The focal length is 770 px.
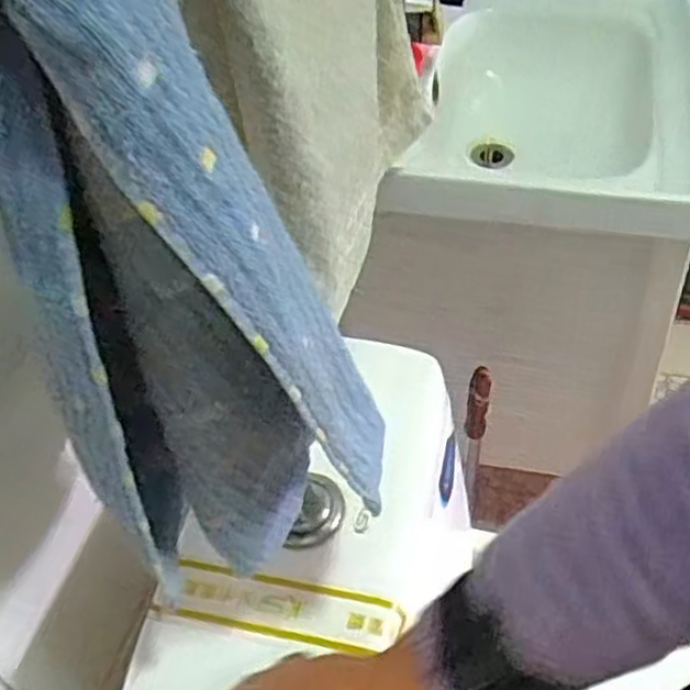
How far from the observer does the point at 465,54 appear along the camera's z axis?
1.09 metres

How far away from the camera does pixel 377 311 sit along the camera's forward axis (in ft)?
3.15

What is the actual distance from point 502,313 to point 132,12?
717mm

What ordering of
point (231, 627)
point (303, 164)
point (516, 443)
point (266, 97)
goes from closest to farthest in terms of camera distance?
1. point (266, 97)
2. point (303, 164)
3. point (231, 627)
4. point (516, 443)

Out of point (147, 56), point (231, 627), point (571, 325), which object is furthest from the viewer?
point (571, 325)

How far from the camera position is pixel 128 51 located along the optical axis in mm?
245

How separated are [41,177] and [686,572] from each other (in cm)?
29.8

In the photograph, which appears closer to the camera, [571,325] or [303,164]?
[303,164]

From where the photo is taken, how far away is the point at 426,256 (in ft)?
2.86

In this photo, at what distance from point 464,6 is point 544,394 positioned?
0.56 metres

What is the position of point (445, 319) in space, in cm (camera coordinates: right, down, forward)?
(12.6, -3.3, 94.4)

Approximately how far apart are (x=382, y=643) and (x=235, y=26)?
37.8cm

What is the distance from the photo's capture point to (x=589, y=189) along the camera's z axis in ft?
2.35

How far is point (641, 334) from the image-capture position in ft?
2.88

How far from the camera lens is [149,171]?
0.875 feet

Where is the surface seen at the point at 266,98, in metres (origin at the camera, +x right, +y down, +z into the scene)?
(-0.040, -0.127, 0.392)

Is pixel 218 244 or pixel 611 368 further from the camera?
pixel 611 368

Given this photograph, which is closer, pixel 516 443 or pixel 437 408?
pixel 437 408

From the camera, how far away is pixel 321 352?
0.38 metres

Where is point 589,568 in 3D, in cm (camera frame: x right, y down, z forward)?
(10.7, 9.7, 33.4)

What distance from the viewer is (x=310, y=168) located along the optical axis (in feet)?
1.46

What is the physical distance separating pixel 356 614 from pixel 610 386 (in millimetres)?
559

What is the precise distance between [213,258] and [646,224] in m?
0.55
